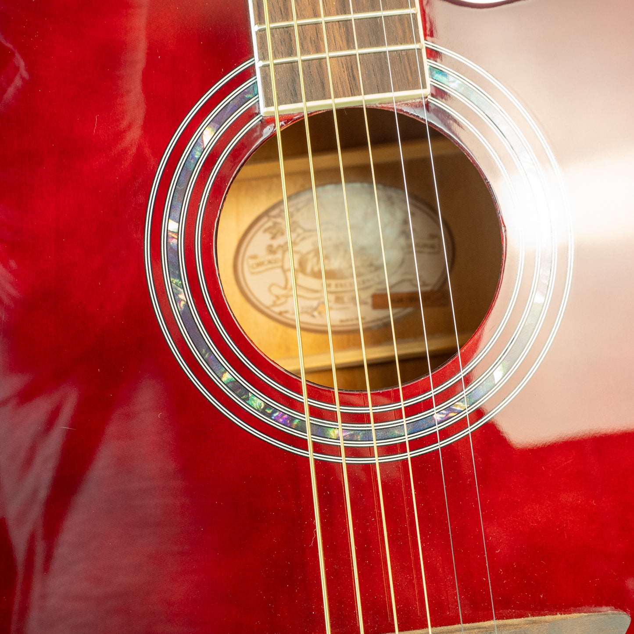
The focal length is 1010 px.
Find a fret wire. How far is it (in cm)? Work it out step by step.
Pixel: (342, 54)
Edges: (257, 62), (421, 45)
Size in pixels = sqrt((421 - 257)^2 + (62 - 45)^2) = 165 px
Physical size ≈ 5.1 cm
Distance = focal length * physical size / size in pixels = 1010 * 5.1 / 165 = 31.2 cm
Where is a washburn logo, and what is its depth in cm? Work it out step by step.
Pixel: (338, 270)
Edges: (236, 272), (449, 239)
Size in pixels = sqrt((449 - 236)^2 + (272 - 239)^2) = 216 px
Physical size ≈ 8.7 cm
Distance = focal length * physical size / size in pixels = 1010 * 8.7 / 216 = 40.7 cm
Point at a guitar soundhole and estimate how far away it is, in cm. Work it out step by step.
Pixel: (399, 252)
Edges: (216, 242), (500, 257)
Size in pixels = sqrt((500 - 216)^2 + (257 - 242)^2) = 284 px
Physical size ≈ 11.5 cm
Distance = focal length * physical size / size in pixels = 1010 * 11.5 / 284 = 40.9 cm
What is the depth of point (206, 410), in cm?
30.5
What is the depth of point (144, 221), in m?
0.30
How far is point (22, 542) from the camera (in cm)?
30.1
